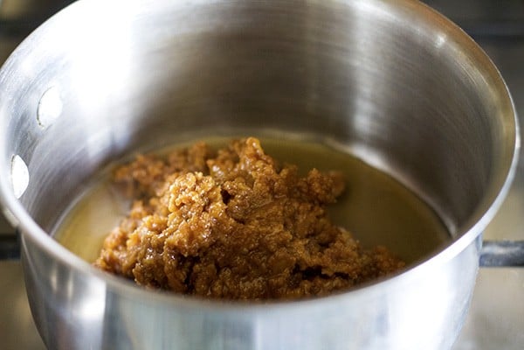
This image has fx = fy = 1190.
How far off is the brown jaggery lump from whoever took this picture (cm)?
40.4 centimeters
